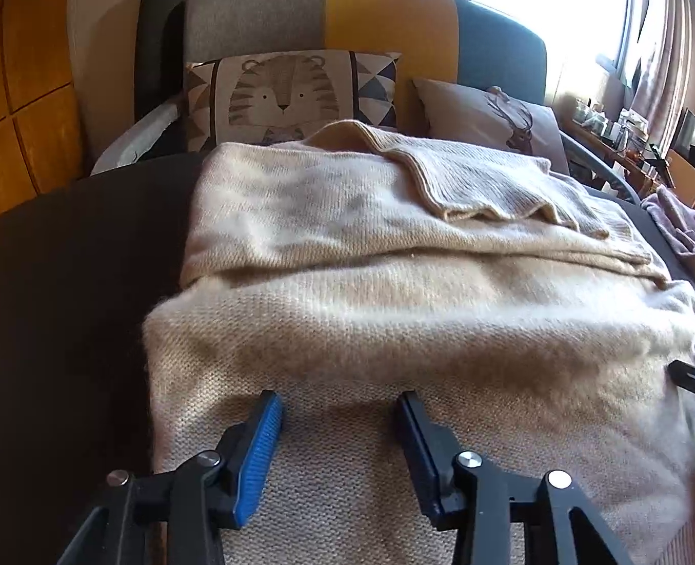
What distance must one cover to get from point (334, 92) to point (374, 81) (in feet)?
0.34

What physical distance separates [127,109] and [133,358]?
46.47 inches

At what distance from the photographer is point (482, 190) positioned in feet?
0.71

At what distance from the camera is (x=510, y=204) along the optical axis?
0.676 ft

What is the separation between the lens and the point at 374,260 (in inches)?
6.55

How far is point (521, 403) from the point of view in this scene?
124 millimetres

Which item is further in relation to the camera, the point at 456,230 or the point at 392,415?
the point at 456,230

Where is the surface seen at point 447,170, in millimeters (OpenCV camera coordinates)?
(79, -91, 232)

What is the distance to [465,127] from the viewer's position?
67.2cm

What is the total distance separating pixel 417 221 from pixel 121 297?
0.595 ft

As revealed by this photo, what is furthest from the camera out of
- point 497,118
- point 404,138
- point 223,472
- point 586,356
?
point 497,118

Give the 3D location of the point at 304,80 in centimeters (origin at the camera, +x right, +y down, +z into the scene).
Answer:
(-9.1, -46.5, 60.8)

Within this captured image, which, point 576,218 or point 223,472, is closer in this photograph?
point 223,472

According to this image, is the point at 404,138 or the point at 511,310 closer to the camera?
the point at 511,310

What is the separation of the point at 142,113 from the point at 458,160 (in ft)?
3.01

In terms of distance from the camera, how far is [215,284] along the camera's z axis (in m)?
0.15

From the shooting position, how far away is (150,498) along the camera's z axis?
2.17 inches

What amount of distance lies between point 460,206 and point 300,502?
180 mm

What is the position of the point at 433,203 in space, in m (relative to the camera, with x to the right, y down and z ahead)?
(0.053, -0.050, 0.188)

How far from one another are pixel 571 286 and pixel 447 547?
0.594 feet

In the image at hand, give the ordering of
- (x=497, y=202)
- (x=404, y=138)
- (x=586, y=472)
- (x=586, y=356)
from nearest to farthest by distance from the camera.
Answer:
1. (x=586, y=472)
2. (x=586, y=356)
3. (x=497, y=202)
4. (x=404, y=138)

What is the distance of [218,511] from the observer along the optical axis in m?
0.06

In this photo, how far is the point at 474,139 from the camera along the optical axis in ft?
2.21
